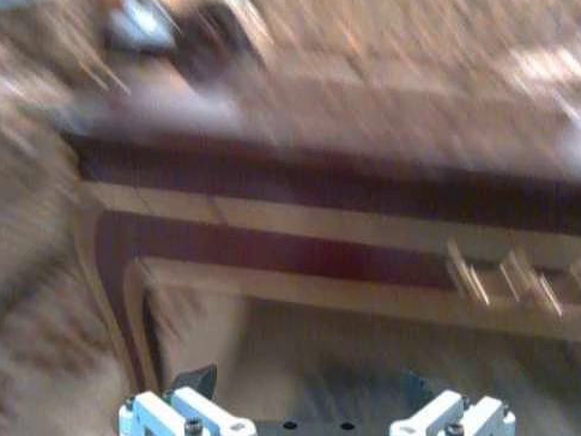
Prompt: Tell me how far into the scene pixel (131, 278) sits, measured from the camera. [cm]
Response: That's 65.4 centimeters.

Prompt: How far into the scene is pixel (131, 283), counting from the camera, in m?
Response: Its depth is about 0.655 meters.

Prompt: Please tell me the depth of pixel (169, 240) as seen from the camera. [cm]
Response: It's roughly 67.7 centimeters from the lens.

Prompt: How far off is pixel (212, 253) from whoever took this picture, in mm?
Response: It's 670 millimeters away.

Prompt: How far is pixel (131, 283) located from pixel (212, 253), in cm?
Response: ~14.2 centimeters

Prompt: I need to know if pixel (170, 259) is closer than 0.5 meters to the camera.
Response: no

